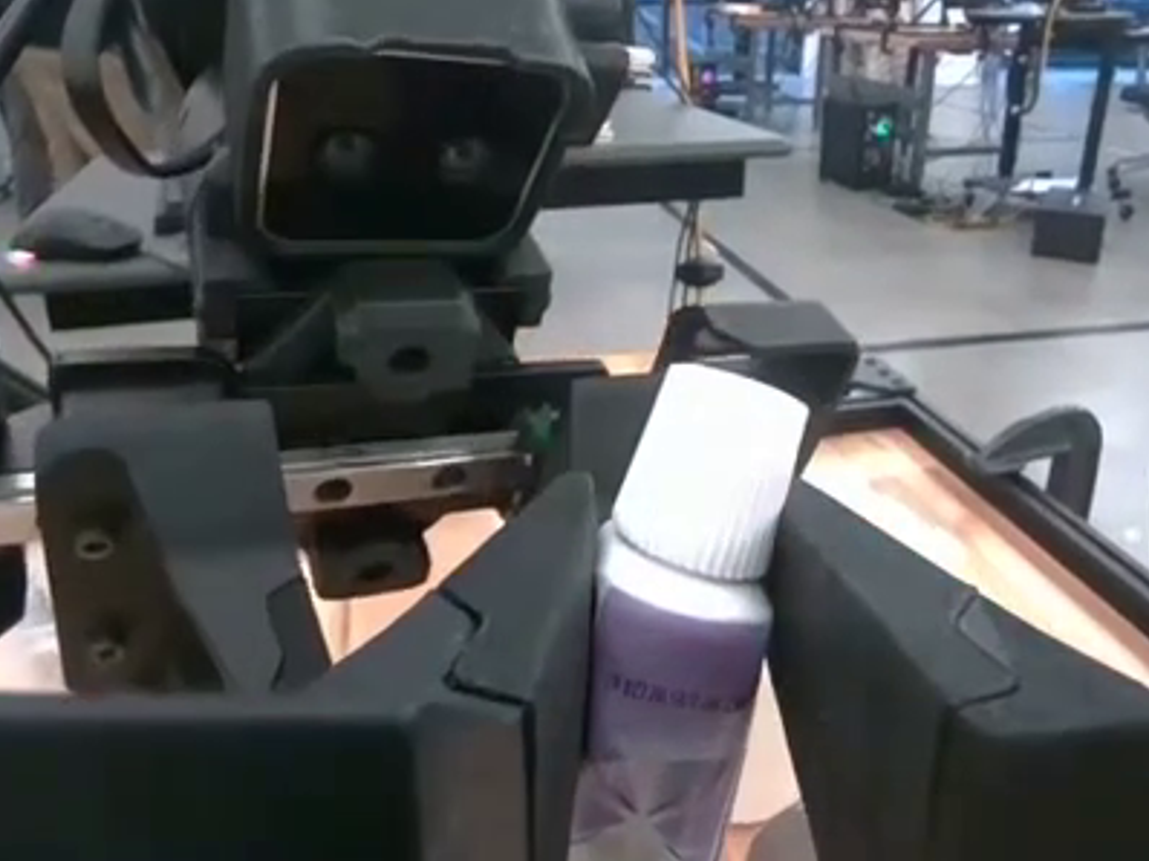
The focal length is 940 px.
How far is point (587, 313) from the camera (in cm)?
323.9
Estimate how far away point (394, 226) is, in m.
0.15
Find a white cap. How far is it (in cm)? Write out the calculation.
Position in the image: (711, 472)
Opposite edges: (680, 566), (743, 377)
Size in pixels = √((743 - 680)² + (566 - 377)²) = 199 px
Real size ≈ 2.0 cm
Depth = focal length × real size / size in pixels = 940 × 2.0 / 199 = 9.4 cm
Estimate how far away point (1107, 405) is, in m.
2.69
